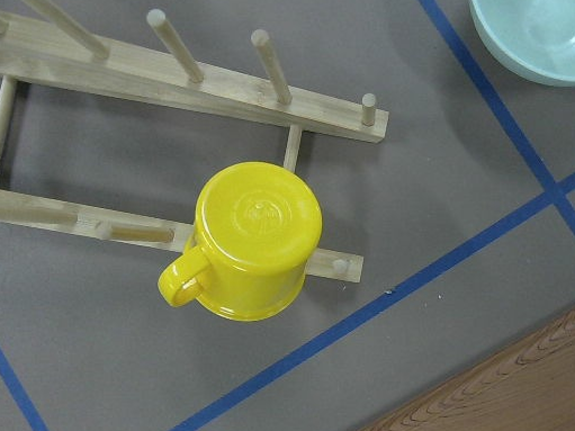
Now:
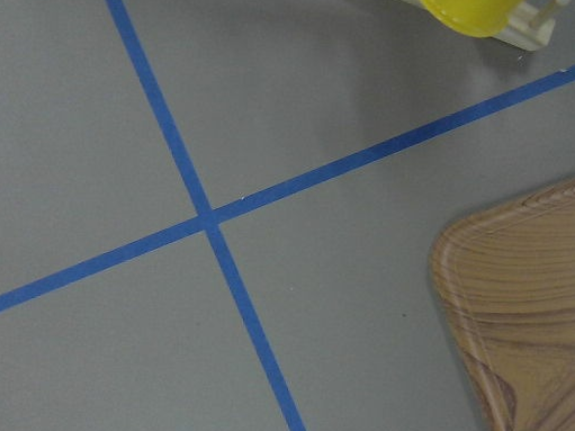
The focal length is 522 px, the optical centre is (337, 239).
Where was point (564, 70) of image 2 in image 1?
[389, 291]
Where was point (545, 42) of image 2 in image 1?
[356, 280]
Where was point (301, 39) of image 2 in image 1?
[136, 313]
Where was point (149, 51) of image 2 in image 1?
[5, 349]
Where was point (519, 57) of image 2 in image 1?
[343, 288]
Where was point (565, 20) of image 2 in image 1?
[382, 243]
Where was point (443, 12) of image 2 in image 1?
[222, 311]
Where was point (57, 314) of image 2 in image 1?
out of view
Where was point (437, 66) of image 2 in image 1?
hidden
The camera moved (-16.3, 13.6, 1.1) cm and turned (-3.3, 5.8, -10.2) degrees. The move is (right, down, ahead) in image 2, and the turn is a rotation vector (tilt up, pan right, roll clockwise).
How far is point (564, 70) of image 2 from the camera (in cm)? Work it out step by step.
Match in image 1: (389, 291)
Lens distortion: small
With the camera's turn undone = (389, 291) rotated by (3.3, -5.8, 10.2) degrees = (329, 264)
Disparity in x = 329 - 564 = -235 px
Pixels from centre = 329 - 337 = -8 px
Depth = (focal length · move right - pixels from centre · move ahead) / disparity = (522 · (-16.3) - (-8) · 1.1) / (-235) = (-8508.6 - (-8.8)) / (-235) = -8499.8 / (-235) = 36.2 cm
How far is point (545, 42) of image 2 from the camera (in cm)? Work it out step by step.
Match in image 1: (356, 280)
Lens distortion: small
With the camera's turn undone = (356, 280) rotated by (3.3, -5.8, 10.2) degrees = (298, 248)
Disparity in x = 298 - 545 = -247 px
Pixels from centre = 298 - 337 = -39 px
Depth = (focal length · move right - pixels from centre · move ahead) / disparity = (522 · (-16.3) - (-39) · 1.1) / (-247) = (-8508.6 - (-42.9)) / (-247) = -8465.7 / (-247) = 34.3 cm
